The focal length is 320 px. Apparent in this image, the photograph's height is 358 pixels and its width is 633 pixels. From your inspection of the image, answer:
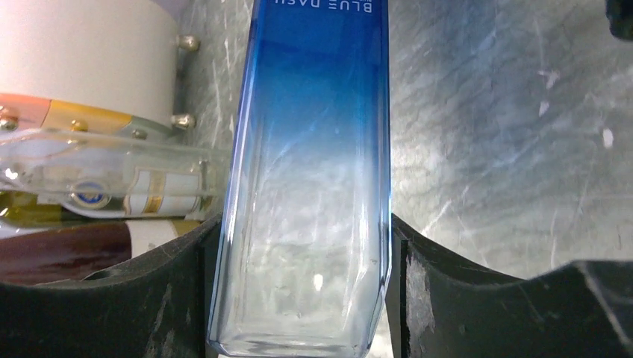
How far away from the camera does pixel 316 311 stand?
105mm

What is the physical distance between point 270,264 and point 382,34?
0.339ft

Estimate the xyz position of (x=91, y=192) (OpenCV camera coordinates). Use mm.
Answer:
(-243, 15, 338)

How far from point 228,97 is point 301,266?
36.4 centimetres

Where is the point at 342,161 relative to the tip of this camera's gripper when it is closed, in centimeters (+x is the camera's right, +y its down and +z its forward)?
(1.3, -2.5, -3.1)

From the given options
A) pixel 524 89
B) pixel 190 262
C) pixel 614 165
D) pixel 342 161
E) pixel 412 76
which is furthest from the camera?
pixel 412 76

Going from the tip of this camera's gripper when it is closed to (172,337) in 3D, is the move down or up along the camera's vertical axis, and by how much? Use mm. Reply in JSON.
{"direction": "down", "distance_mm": 21}

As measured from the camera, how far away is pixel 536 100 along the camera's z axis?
0.567ft

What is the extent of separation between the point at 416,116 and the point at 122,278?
200 mm

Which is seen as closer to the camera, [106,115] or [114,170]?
[114,170]

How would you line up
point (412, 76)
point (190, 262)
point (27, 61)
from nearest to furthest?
point (190, 262) < point (412, 76) < point (27, 61)

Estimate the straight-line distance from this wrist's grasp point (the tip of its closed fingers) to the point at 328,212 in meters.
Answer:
0.037

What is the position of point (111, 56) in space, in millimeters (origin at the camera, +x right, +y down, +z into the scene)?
(-258, -148, 392)

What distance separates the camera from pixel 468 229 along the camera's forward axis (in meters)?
0.194

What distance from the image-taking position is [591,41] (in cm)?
15.8

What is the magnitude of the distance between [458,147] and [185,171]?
32.6 centimetres

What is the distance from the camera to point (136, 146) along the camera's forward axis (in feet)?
1.215

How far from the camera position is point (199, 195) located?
1.376 ft

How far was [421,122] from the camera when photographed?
22.2 cm

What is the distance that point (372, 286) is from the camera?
0.354ft

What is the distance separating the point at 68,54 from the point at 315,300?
0.426m

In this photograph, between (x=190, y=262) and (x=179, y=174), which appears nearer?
(x=190, y=262)

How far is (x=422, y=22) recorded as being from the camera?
0.226 metres

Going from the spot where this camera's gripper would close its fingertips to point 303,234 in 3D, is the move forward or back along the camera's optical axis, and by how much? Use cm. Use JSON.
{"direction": "back", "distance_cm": 3.8}

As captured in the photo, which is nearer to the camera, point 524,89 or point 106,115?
point 524,89

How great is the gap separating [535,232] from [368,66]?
0.411 feet

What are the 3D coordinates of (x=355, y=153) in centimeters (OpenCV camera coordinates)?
(1.2, -0.9, 11.9)
